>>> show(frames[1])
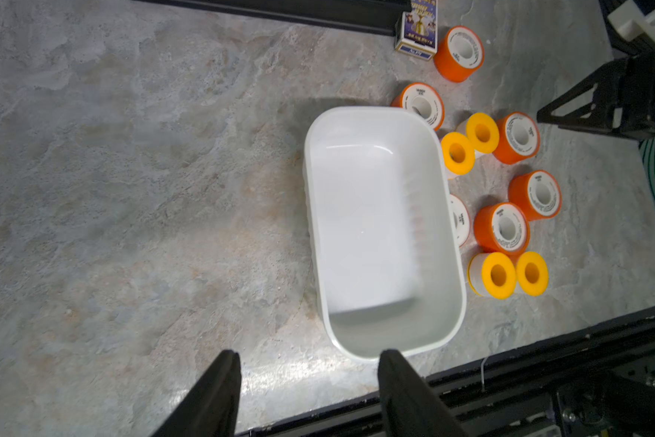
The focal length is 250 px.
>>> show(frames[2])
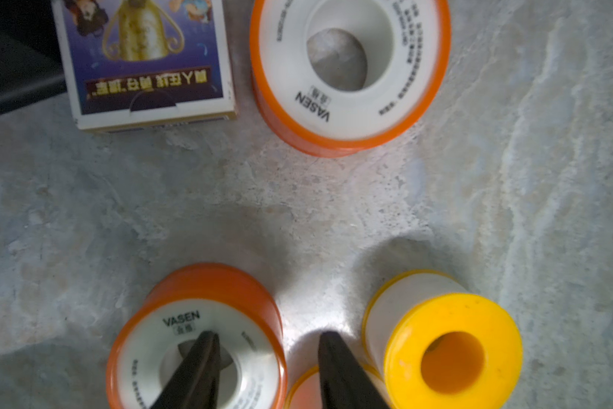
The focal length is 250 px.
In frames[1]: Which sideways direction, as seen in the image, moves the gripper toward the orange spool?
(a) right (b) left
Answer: a
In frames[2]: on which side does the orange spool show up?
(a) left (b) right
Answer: b
